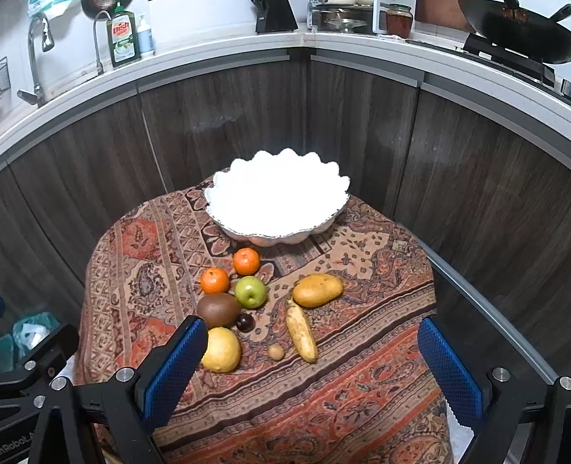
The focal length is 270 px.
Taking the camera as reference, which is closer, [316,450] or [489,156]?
[316,450]

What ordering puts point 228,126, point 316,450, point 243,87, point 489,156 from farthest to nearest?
point 228,126
point 243,87
point 489,156
point 316,450

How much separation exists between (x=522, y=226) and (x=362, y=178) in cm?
39.6

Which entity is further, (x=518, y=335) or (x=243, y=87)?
(x=243, y=87)

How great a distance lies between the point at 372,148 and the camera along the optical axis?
0.56 m

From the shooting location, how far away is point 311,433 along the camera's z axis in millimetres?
259

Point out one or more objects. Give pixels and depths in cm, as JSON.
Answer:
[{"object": "yellow mango", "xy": [318, 290], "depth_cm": 38.4}, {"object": "small brown fruit", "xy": [276, 351], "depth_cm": 33.4}, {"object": "white scalloped bowl", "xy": [278, 201], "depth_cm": 58.5}, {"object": "small banana", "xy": [302, 333], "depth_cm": 34.2}]

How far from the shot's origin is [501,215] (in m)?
0.34

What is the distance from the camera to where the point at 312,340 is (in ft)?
1.11

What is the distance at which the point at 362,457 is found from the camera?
213 mm

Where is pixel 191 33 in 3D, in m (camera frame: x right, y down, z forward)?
(-0.410, -0.814, 0.851)

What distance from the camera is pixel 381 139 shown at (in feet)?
1.72

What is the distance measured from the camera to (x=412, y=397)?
257 mm

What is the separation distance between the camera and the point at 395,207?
577mm

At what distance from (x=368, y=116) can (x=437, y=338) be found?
1.790ft

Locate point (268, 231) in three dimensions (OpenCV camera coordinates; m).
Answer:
(-0.033, -0.001, 0.521)

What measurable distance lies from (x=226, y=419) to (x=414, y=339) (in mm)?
283

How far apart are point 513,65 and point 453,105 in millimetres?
232
